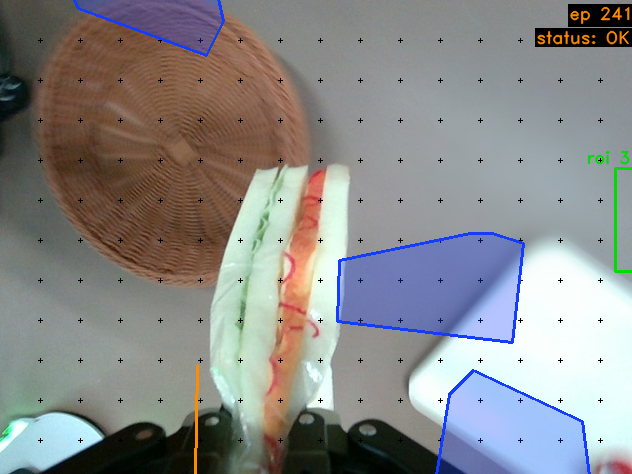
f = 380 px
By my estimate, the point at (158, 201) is 0.445 meters from the camera.
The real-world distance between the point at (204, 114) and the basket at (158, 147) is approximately 0.067 meters.
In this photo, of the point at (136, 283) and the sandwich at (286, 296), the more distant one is the point at (136, 283).
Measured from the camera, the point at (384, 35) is 0.383 meters away.
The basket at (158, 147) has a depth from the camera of 0.431 meters.
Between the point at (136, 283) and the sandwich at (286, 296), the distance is 0.434 meters.
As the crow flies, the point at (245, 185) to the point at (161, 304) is 0.205 meters.
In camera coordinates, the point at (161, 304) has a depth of 0.503 meters.
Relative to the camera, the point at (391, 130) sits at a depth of 0.407 meters.
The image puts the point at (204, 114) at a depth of 0.416 meters.
